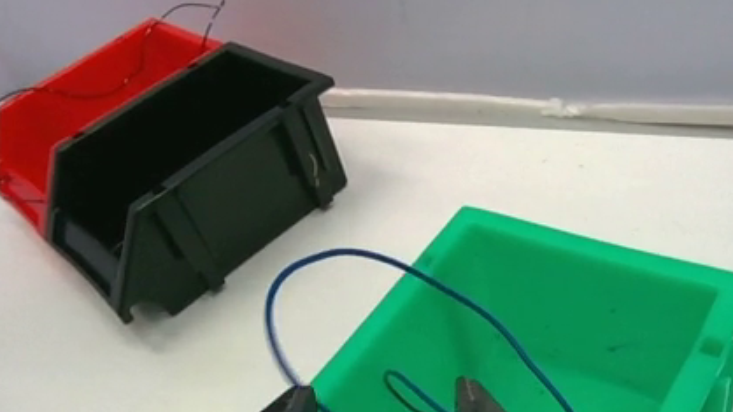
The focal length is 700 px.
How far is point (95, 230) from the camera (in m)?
0.47
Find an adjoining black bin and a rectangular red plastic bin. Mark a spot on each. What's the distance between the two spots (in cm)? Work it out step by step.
Adjoining black bin: pixel (188, 177), depth ≈ 37.5 cm
Rectangular red plastic bin: pixel (41, 120), depth ≈ 53.0 cm
Gap across the image ≈ 18.1 cm
Depth gap = 53.0 - 37.5 = 15.5 cm
Straight-line distance = √(gap across the image² + depth gap²) = √(18.1² + 15.5²) = 23.8 cm
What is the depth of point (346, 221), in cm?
44.6
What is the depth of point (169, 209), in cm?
37.5
